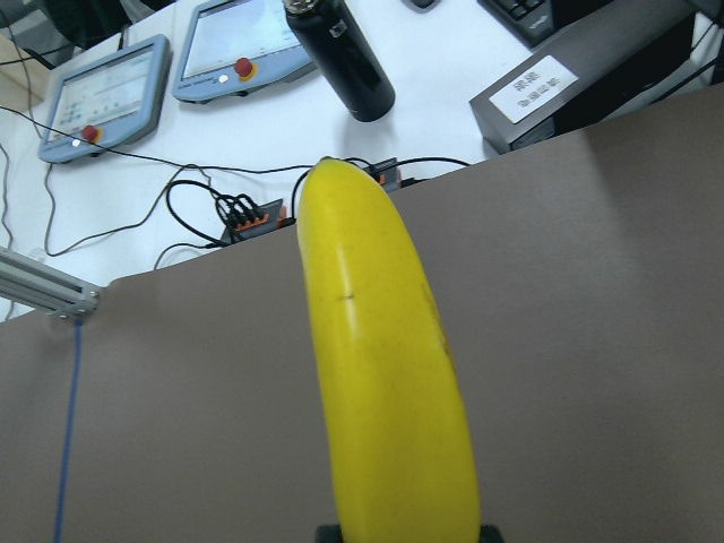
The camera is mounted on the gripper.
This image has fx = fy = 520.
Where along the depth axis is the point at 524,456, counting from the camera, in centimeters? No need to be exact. 40 centimeters
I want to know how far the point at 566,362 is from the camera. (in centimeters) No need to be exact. 42 centimeters
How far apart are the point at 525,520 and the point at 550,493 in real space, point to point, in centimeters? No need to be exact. 3 centimeters
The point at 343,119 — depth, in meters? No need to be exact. 0.76 meters
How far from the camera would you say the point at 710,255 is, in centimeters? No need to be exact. 40 centimeters
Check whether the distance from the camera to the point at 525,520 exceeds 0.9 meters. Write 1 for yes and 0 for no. 0
